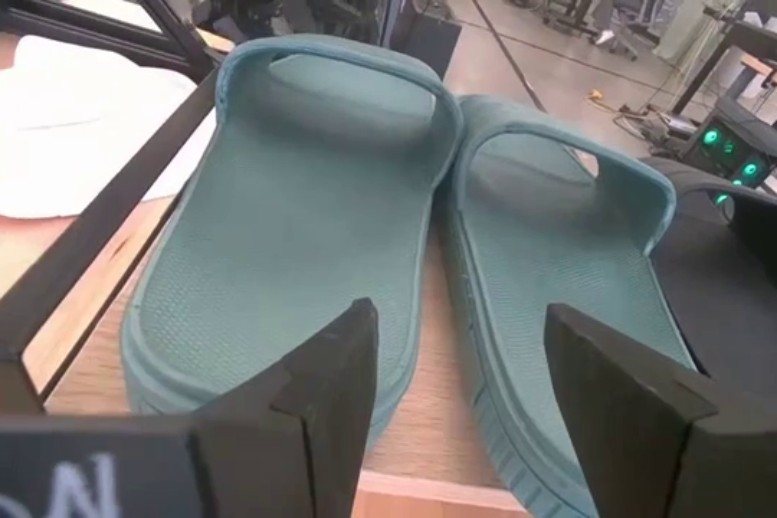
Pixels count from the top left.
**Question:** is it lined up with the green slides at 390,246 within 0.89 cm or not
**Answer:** no

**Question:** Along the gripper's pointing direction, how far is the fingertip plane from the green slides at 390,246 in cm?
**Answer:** 7.2 cm

